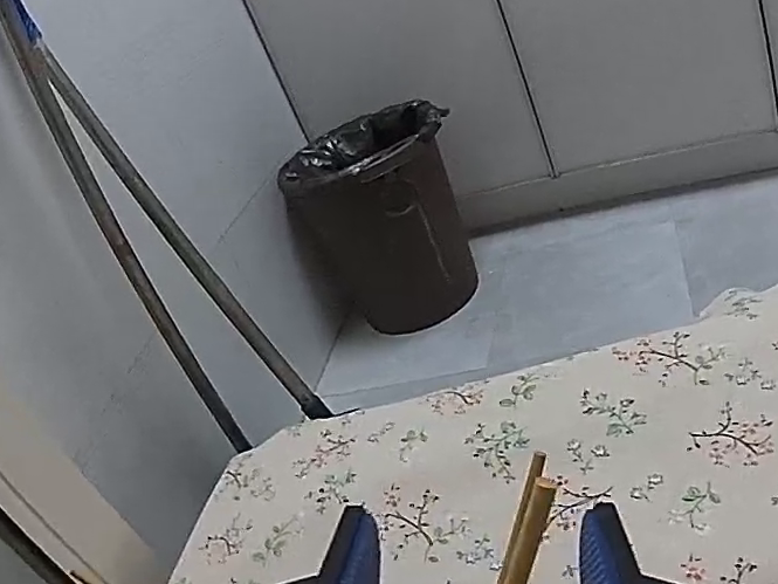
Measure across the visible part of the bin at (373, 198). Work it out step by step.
True size ≈ 37.2 cm
Edges: (353, 120), (422, 327)
Size in pixels = √((422 − 353)² + (327 − 120)²) = 218 px
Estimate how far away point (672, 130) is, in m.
1.162
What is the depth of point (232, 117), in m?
1.022
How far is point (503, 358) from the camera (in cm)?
105.8
